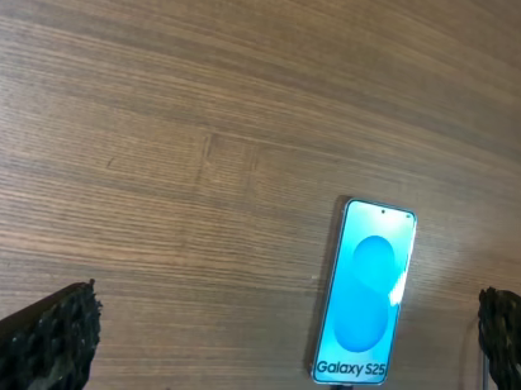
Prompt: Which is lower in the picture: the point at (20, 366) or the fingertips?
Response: the point at (20, 366)

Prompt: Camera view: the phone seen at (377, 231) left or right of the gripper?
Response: right

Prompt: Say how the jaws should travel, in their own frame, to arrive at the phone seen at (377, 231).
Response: right 2.6 inches, down 5.0 inches, forward 8.3 inches

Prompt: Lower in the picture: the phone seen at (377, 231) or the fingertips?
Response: the fingertips

